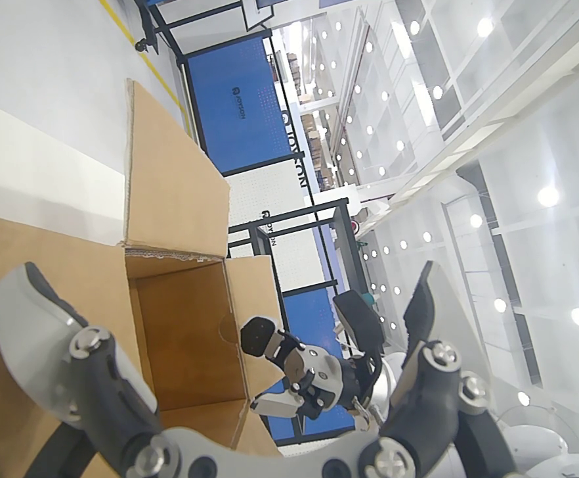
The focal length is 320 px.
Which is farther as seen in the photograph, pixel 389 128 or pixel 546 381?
pixel 389 128

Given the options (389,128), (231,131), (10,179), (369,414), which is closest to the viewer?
(10,179)

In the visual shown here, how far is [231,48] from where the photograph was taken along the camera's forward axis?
3.431 meters

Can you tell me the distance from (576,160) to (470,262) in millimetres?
1951

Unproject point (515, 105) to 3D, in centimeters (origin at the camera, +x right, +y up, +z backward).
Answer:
(287.3, 169.3, -407.4)

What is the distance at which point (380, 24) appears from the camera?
477.3cm

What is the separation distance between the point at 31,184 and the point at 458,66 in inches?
214.89

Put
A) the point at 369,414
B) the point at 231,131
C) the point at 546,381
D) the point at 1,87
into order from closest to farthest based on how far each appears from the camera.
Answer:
the point at 369,414 → the point at 1,87 → the point at 231,131 → the point at 546,381

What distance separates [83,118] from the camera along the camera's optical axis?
1.449m

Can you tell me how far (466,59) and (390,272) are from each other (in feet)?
11.983

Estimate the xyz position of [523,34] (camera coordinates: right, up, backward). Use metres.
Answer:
(2.786, 2.428, -3.758)

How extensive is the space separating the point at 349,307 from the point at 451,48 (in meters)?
5.386

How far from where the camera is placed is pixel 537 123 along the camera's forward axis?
163.38 inches

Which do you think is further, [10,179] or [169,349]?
[169,349]

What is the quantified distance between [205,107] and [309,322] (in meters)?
2.501

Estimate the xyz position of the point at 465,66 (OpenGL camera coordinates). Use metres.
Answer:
(2.430, 2.370, -4.429)

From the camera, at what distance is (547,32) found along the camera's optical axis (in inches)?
140.18

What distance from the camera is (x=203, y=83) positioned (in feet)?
11.173

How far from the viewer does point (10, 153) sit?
303 millimetres

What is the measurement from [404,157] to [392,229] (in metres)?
1.452

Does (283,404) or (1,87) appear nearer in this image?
(283,404)

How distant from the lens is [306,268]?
3.118 meters

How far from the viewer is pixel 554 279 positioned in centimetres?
413.2
